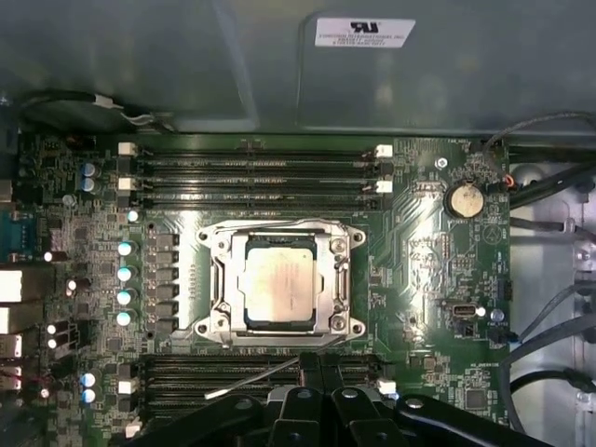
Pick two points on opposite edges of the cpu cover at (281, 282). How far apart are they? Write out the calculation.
True span: about 8.2 cm
Edge pixels: (211, 282), (349, 282)
Apparent span = 349 - 211 = 138 px
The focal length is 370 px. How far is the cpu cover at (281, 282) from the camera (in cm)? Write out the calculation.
Distance = focal length * true span / apparent span = 370 * 8.2 / 138 = 22.0 cm
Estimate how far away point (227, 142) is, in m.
0.23
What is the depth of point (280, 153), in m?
0.23
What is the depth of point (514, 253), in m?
0.24
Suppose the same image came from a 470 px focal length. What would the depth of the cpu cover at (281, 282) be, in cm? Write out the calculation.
Distance = focal length * true span / apparent span = 470 * 8.2 / 138 = 27.9 cm
